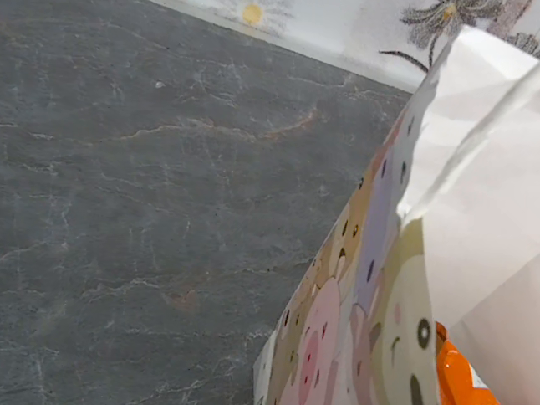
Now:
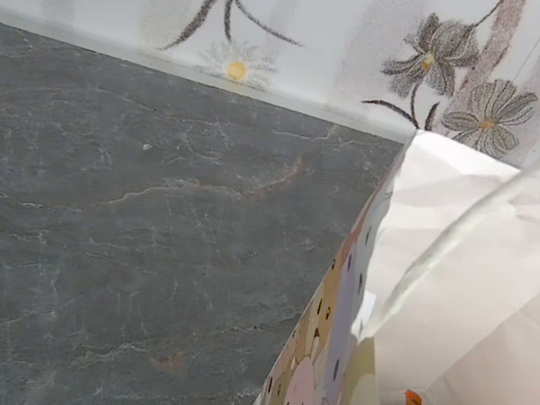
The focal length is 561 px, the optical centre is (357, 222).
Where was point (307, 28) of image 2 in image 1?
out of view
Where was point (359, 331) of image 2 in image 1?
[405, 212]
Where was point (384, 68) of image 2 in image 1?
[403, 16]
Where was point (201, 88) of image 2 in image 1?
[215, 29]
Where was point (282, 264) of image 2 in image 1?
[296, 208]
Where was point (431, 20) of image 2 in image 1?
out of view
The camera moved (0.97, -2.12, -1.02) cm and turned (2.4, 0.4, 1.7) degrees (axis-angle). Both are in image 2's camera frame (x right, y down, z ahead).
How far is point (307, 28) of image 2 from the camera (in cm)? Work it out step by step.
In image 1: out of view, so can't triangulate
Depth by eye: about 55.5 cm
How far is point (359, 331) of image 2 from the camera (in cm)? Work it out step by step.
In image 1: (405, 212)
Lens distortion: small, but non-square pixels can throw off triangulation
Depth by eye: about 14.8 cm
